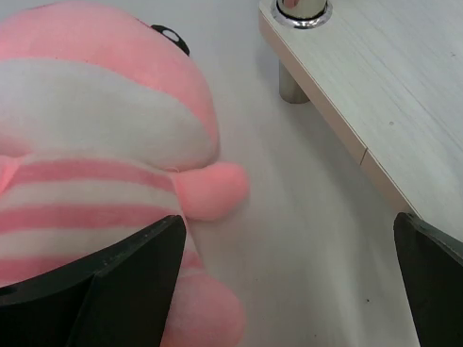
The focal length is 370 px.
the pink toy at pixel x=92, y=139 distance (gripper tips) (metres): 0.088
